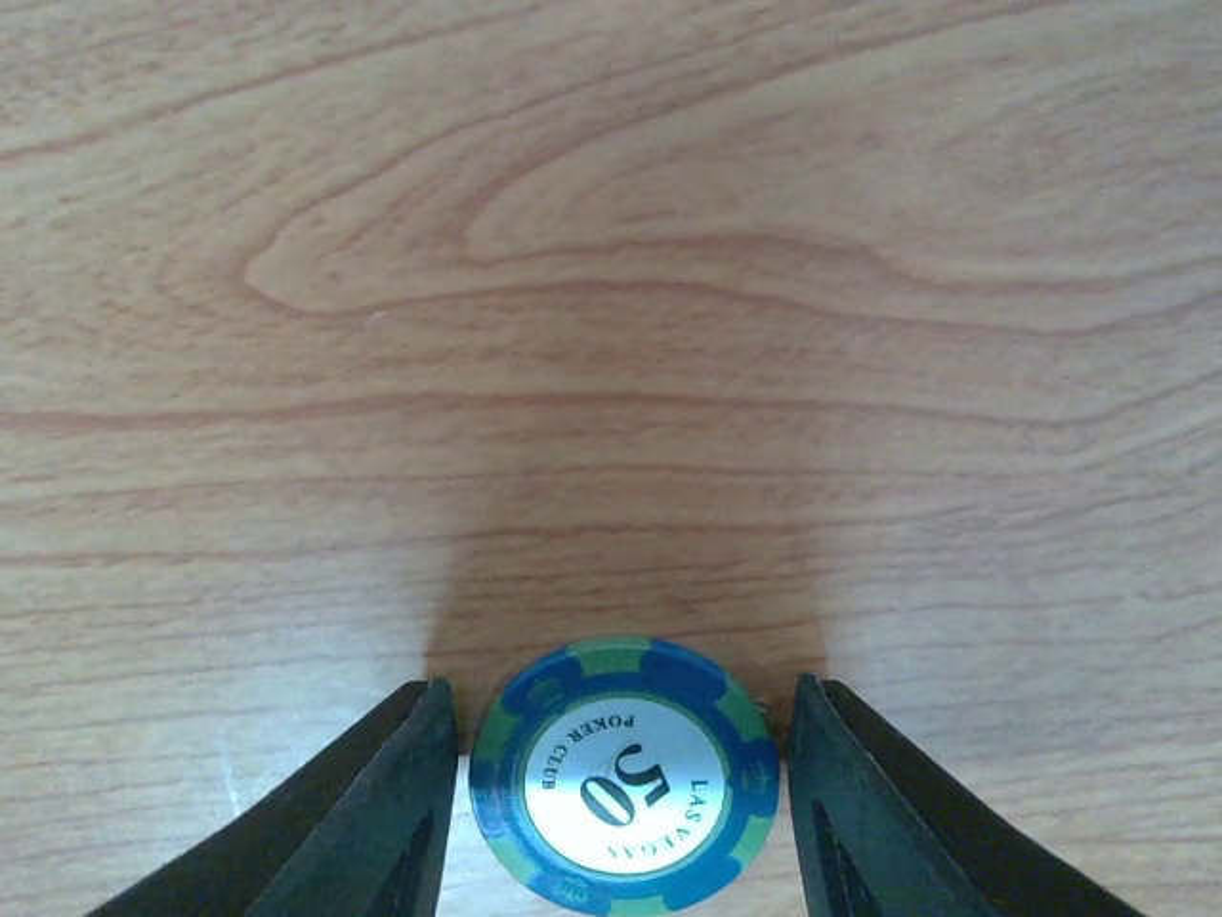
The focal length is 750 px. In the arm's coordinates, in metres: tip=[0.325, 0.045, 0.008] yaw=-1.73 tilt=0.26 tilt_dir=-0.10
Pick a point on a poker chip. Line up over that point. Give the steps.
Poker chip: at (625, 765)
Where the gripper would land: (620, 722)
Offset right in the image: about 0.001 m
Offset up in the image: about -0.003 m
Image right, in the arm's axes = (cos(yaw), sin(yaw)) = (cos(-1.73), sin(-1.73)) = (-0.159, -0.987)
Image up, in the arm's axes = (-sin(yaw), cos(yaw)) = (0.987, -0.159)
Move = offset right * image right + offset up * image up = 0.001 * (-0.159, -0.987) + (-0.003) * (0.987, -0.159) = (-0.003, -0.001) m
New position = tip + move = (0.325, 0.045) + (-0.003, -0.001) = (0.322, 0.044) m
Length of the move = sqrt((-0.003)^2 + (-0.001)^2) = 0.003 m
Lined up before moving (within 0.02 m)? 0.003 < 0.02, so yes
